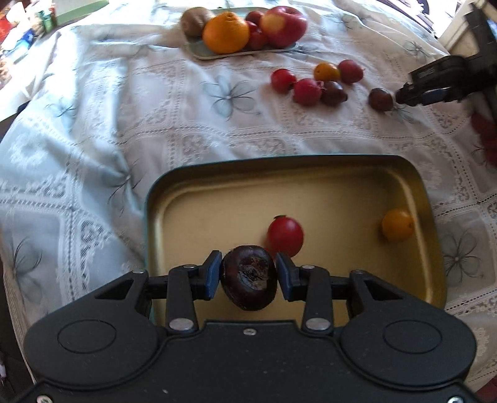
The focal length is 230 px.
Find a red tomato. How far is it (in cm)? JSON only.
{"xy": [285, 236], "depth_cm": 19.1}
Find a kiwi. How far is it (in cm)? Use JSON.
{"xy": [193, 20], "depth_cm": 27.7}
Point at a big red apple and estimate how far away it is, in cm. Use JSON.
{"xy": [284, 26], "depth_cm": 27.8}
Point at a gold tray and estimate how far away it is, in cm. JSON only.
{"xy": [192, 205], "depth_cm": 22.0}
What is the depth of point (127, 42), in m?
0.30
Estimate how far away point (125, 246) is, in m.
0.20
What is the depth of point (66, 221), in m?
0.16
